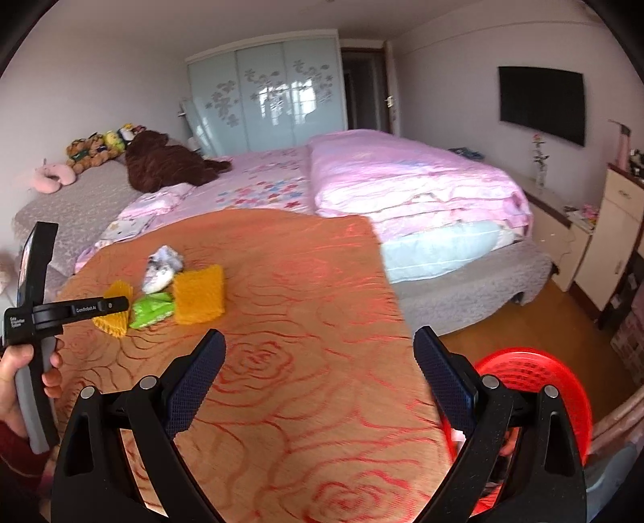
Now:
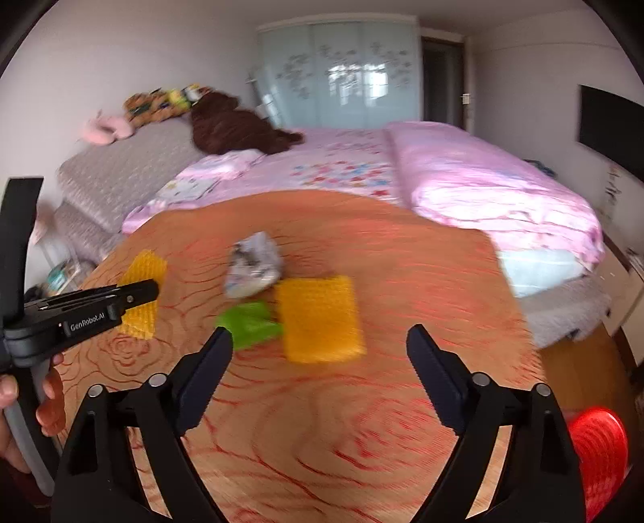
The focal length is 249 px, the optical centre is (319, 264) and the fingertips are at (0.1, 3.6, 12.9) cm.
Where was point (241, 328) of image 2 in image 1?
[149, 309]
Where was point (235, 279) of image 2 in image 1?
[148, 279]
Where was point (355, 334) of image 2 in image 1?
[219, 301]
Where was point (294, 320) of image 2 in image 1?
[180, 297]
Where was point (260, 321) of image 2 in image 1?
[161, 302]
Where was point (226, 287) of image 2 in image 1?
[142, 285]
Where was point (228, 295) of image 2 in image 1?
[144, 291]
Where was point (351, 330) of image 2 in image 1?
[217, 298]
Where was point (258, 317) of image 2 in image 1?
[161, 300]
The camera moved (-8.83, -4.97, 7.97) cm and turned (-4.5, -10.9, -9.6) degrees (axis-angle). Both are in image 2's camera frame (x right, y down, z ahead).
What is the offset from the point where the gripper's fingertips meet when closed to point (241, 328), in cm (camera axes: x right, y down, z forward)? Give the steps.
Same point in image 1: (149, 309)
Lens distortion: significant, but it mostly cancels in the depth
Without the rotation = (149, 309) rotated by (4.5, 10.9, 9.6) degrees = (209, 263)
Disparity in y = 263 - 328 = -65 px
Pixels from centre = 263 - 264 = -1 px
Depth = (focal length * move down - pixels from centre * move ahead) / disparity = (249 * (-4.97) - (-1) * 7.97) / (-65) = (-1237.53 - (-7.97)) / (-65) = -1229.56 / (-65) = 18.9 cm
Right of the camera: about -6.3 cm
Down from the camera: about 5.2 cm
Offset = (right, down, depth) - fingertips = (-6.3, 5.2, 18.9) - (0.1, 3.6, 12.9) = (-6.4, 1.6, 6.0) cm
Is that point where the fingertips would close? no
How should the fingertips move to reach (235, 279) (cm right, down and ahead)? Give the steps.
Same point in image 1: (148, 279)
Lens distortion: too large to triangulate
Depth: about 22.3 cm
Right of the camera: about -7.9 cm
Down from the camera: about 1.4 cm
Offset = (right, down, depth) - fingertips = (-7.9, 1.4, 22.3) - (0.1, 3.6, 12.9) = (-8.0, -2.2, 9.4) cm
Is that point where the fingertips would close? no
